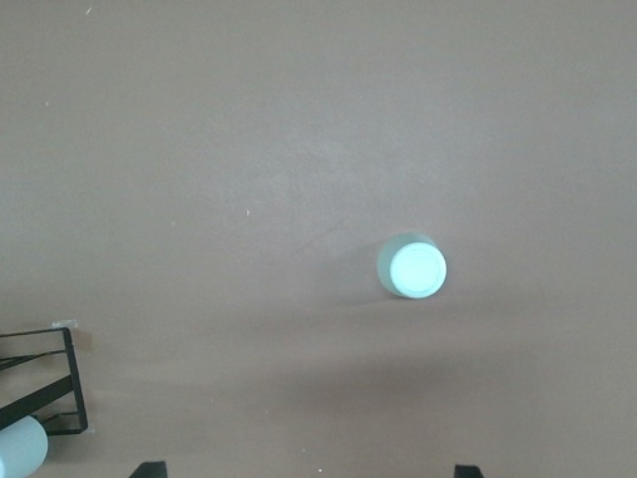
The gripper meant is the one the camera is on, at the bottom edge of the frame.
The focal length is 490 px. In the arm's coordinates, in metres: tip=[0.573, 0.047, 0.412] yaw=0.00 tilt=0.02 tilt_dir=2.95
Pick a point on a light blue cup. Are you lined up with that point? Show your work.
Light blue cup: pixel (410, 264)
Going straight down, the gripper lands at: (342, 311)
Error right in the image ≈ 0.069 m
Error up in the image ≈ 0.059 m
Image right, in the arm's axes = (cos(yaw), sin(yaw)) = (cos(0.00), sin(0.00)) = (1.000, 0.000)
Image up, in the arm's axes = (-sin(yaw), cos(yaw)) = (0.000, 1.000)
Move = error right * image right + error up * image up = 0.069 * (1.000, 0.000) + 0.059 * (0.000, 1.000) = (0.069, 0.059) m
Target = tip + move = (0.573, 0.047) + (0.069, 0.059) = (0.642, 0.106) m
Distance to move = sqrt(0.069^2 + 0.059^2) = 0.091 m
Lined up (within 0.02 m)? 0.091 >= 0.02, so no
